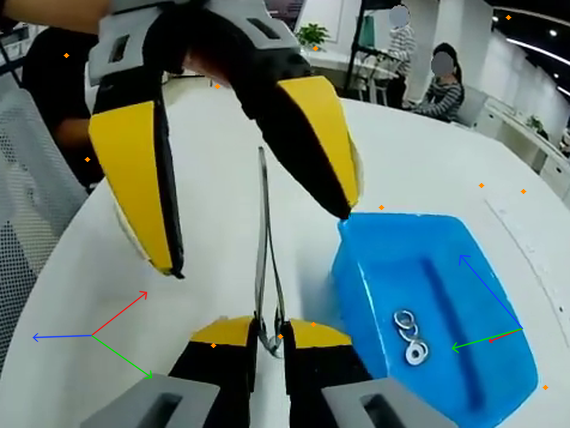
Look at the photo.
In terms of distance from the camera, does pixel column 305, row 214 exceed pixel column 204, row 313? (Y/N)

Y

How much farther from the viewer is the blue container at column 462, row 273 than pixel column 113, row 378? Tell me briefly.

I'd say 6.6 centimetres.

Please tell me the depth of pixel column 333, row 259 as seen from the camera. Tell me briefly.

Around 21.2 centimetres.

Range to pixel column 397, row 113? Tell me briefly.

The depth is 64.4 centimetres.

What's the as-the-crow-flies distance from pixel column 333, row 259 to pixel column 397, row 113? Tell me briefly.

It comes to 61.6 centimetres.

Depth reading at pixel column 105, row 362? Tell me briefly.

Looks like 11.3 centimetres.

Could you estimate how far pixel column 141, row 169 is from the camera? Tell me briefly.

Maybe 5.5 centimetres.

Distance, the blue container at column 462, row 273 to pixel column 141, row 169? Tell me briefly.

Best guess: 23.0 centimetres.

